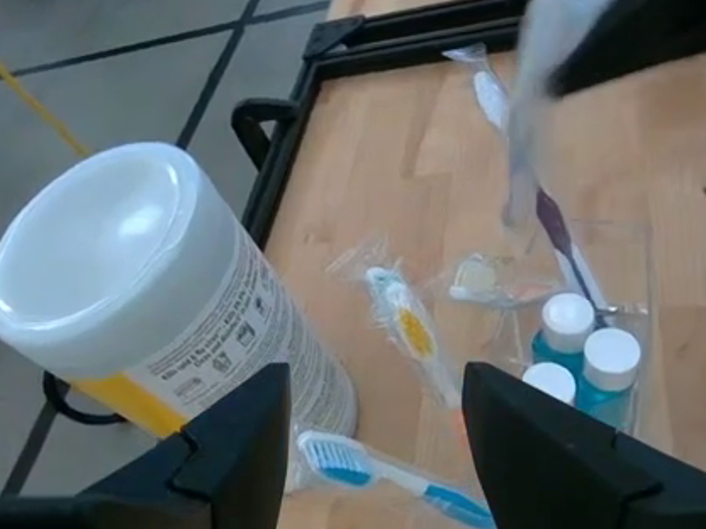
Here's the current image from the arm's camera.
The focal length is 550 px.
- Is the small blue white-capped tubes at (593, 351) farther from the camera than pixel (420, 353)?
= yes
